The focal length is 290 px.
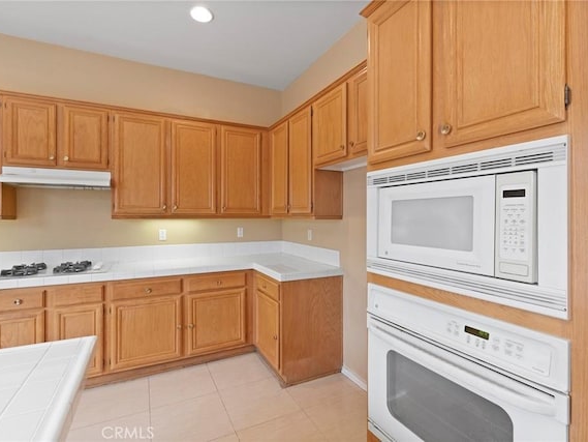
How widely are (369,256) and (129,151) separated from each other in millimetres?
2372

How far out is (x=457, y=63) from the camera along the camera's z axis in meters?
1.06

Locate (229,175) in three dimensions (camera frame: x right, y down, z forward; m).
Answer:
(-0.69, -0.49, 3.07)

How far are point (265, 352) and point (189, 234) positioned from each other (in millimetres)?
1490

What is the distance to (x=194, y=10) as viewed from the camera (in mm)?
2214

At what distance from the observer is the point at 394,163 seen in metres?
1.33

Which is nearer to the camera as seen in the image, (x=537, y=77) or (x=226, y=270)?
(x=537, y=77)

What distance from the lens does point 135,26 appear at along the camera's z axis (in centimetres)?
240

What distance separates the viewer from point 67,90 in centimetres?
266

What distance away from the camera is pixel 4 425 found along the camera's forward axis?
0.61 metres

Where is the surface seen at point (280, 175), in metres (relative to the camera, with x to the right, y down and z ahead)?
(-0.14, -0.47, 2.99)

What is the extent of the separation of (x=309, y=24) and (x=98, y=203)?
2558mm

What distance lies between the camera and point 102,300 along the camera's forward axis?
236 centimetres

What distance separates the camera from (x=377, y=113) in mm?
1416

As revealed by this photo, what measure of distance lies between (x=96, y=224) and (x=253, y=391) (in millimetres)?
2159

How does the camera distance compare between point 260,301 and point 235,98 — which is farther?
point 235,98

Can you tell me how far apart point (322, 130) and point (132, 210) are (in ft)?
6.11

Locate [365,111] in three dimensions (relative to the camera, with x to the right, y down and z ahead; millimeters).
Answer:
(463, -717, 1904)

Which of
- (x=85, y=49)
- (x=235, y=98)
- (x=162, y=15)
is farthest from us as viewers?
(x=235, y=98)

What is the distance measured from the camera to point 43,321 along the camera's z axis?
7.15 ft

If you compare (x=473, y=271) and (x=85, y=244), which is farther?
(x=85, y=244)

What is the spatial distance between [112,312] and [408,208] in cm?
246

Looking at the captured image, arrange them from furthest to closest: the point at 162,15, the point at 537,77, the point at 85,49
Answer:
the point at 85,49 > the point at 162,15 > the point at 537,77
